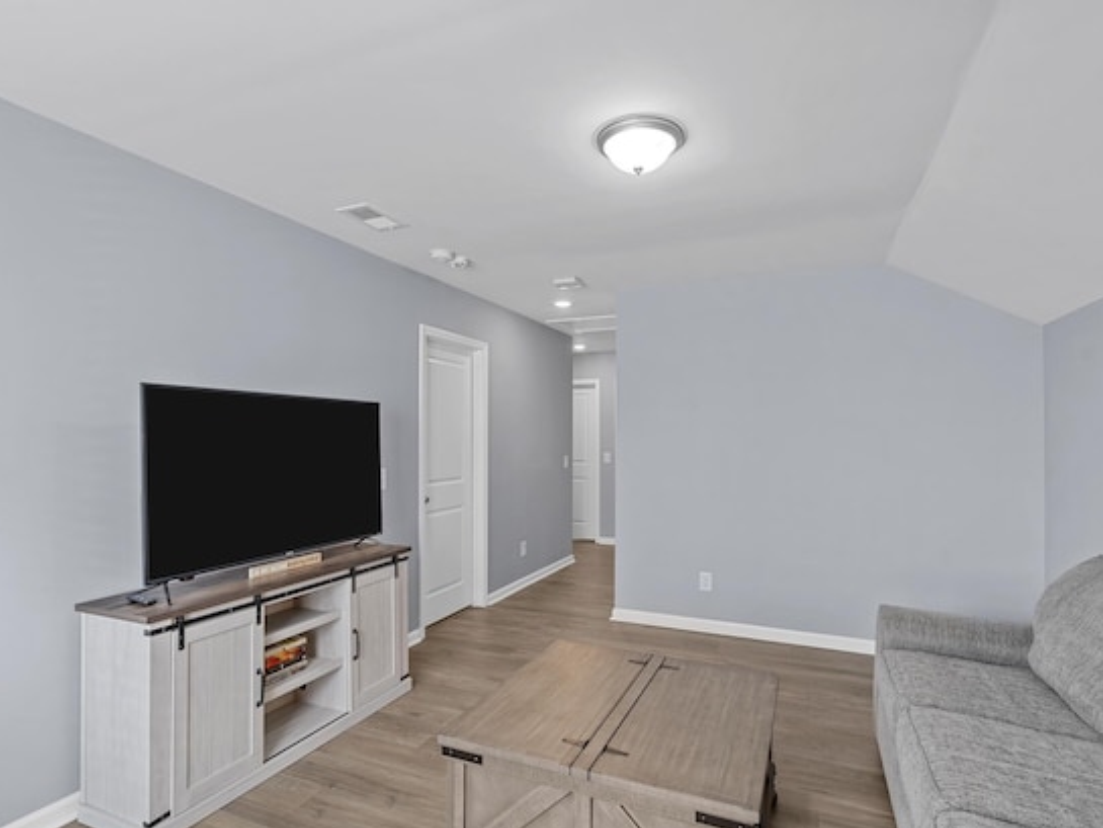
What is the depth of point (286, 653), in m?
2.712
